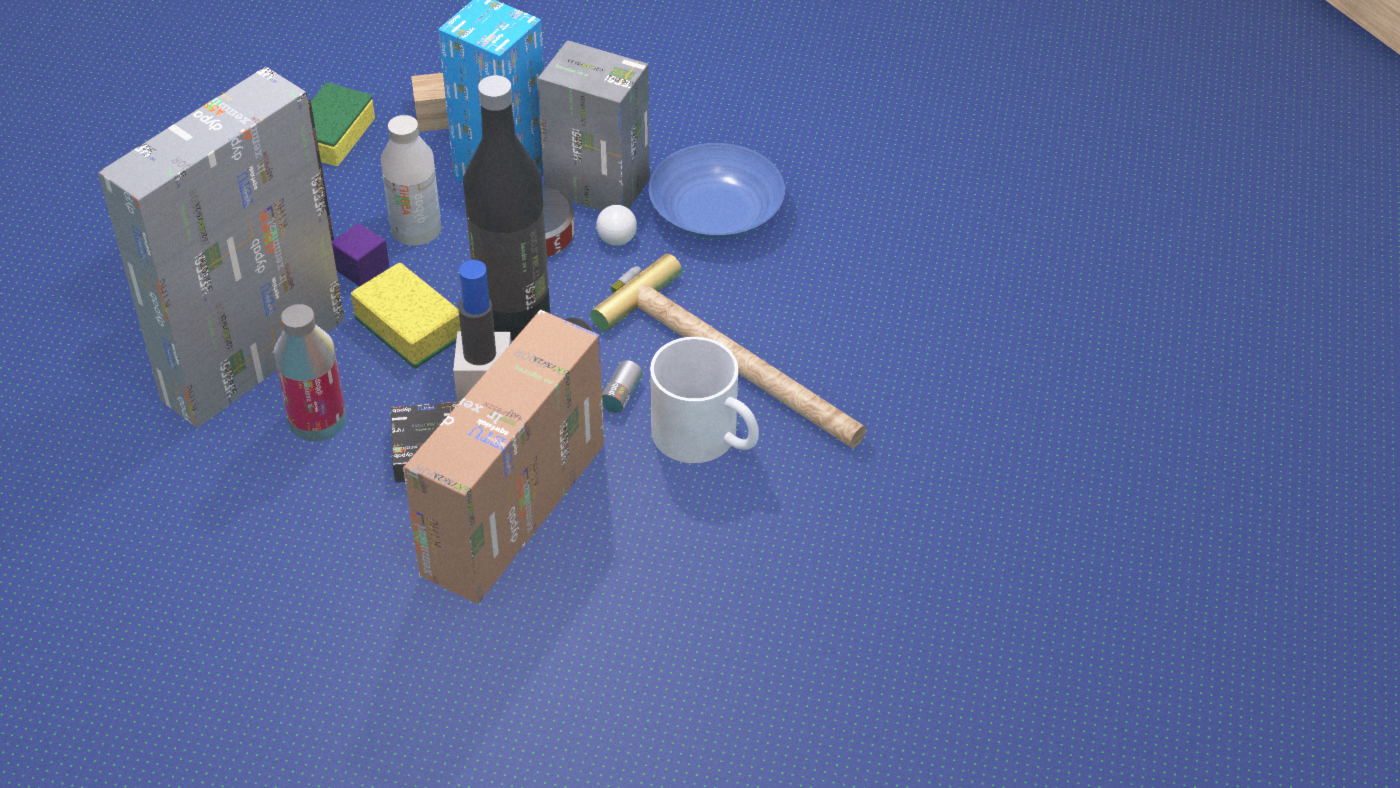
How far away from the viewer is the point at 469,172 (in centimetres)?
198.6

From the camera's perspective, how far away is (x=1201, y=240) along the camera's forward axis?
2224mm

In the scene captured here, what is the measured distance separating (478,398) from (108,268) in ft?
1.81

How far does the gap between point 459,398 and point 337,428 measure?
4.80 inches

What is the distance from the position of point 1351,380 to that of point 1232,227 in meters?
0.24

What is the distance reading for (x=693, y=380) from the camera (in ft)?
6.69

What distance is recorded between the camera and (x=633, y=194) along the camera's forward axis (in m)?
2.25

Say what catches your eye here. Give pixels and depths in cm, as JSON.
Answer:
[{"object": "bottle", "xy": [506, 214], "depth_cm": 198.7}, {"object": "box", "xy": [595, 126], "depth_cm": 215.8}]

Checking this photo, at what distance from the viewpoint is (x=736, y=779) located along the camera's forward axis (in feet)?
5.82

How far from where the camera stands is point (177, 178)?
1.83m

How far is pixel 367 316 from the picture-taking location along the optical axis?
210.6cm

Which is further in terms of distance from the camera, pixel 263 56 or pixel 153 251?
pixel 263 56

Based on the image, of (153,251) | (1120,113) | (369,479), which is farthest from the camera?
(1120,113)

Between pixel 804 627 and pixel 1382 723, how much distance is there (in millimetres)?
512

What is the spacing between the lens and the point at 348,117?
7.521 ft

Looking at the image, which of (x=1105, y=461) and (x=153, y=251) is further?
(x=1105, y=461)

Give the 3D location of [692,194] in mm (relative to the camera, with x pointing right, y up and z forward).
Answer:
(-8, 217, 2260)

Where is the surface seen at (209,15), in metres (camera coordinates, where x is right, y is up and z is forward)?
(-0.583, 0.450, 2.468)
